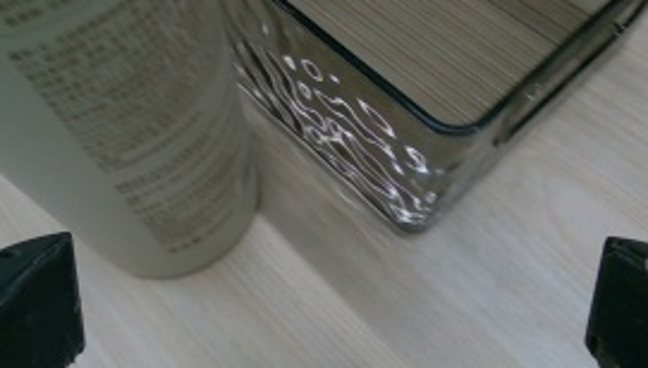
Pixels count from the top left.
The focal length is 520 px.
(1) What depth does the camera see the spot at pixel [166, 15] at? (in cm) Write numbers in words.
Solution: eleven centimetres
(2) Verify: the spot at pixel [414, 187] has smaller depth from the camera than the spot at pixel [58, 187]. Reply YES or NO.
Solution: NO
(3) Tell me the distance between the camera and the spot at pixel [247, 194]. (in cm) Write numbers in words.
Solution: twenty centimetres
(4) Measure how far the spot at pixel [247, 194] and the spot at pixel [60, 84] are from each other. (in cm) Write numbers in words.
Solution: ten centimetres
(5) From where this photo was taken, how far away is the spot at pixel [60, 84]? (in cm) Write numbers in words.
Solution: eleven centimetres
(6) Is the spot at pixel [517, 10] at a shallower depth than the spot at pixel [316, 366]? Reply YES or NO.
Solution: NO
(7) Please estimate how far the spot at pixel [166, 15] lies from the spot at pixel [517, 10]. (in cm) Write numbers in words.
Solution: twenty-one centimetres
